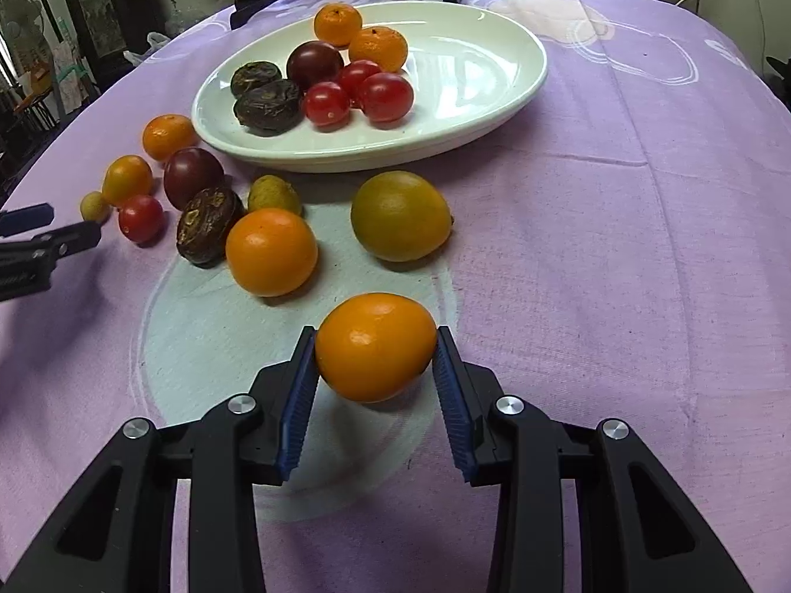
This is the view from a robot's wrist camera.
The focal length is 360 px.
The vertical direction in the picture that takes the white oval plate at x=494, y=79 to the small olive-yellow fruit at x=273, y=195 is down.
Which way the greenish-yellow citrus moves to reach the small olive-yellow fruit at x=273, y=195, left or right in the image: left.
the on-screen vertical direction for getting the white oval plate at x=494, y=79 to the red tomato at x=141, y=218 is down
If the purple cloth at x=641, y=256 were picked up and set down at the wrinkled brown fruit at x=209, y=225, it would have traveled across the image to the left.
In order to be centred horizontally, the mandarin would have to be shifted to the right.
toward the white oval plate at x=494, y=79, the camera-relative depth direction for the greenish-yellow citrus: farther
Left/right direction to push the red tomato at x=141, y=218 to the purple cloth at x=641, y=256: right.
